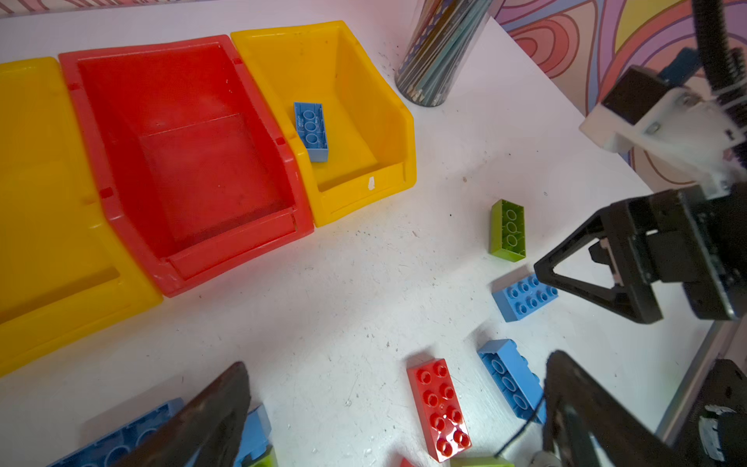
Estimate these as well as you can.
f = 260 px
1. How should I move — left/right, up/down — so the gripper aims at the yellow container seen at (x=307, y=64)? Give it in millimeters.
73 left, 111 up
2. How should I move — left/right, up/down — so the gripper aims at the red container seen at (x=195, y=169)? Give it in millimeters.
178 left, 20 up
3. Tell me whether the green brick seen at (x=507, y=213) is left or right of the end effector.
right
4. teleop check: sideways distance from claw to the blue brick seen at (x=525, y=295)? Give it in millimeters.
162 right
5. How far is the red container seen at (x=195, y=169) beyond where the jaws currently end, along the gripper axis? Give it in millimeters.
200
6. What's the along-axis gap between the gripper tips and the blue brick seen at (x=525, y=295)? Give it in millimeters.
156
